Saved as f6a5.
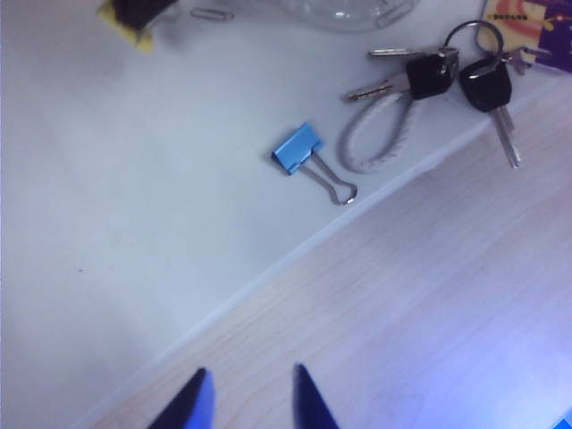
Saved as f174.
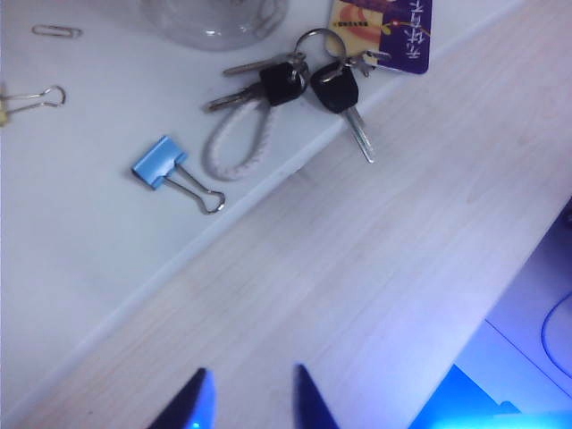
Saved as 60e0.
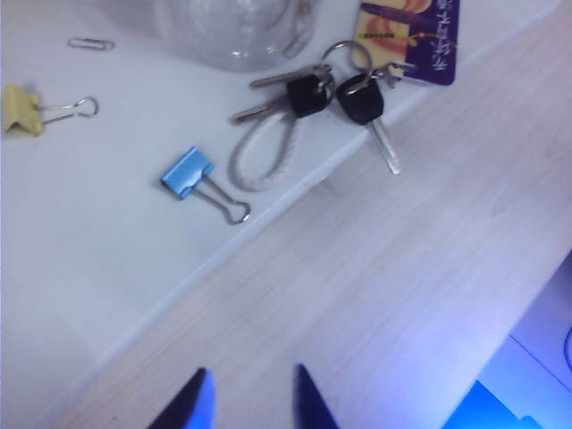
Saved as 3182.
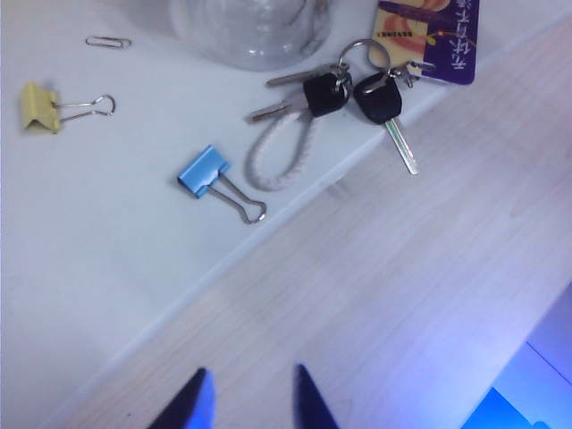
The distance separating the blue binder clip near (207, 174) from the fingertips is 13.9 cm.
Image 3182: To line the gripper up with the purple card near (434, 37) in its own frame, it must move 5.2 cm up.
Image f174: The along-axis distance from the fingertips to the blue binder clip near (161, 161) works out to 13.2 cm.
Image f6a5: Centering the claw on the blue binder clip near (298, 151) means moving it 1.1 cm right and 0.6 cm up.
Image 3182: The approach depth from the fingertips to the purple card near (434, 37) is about 22.4 cm.
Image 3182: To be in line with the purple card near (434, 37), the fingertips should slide 9.8 cm right.
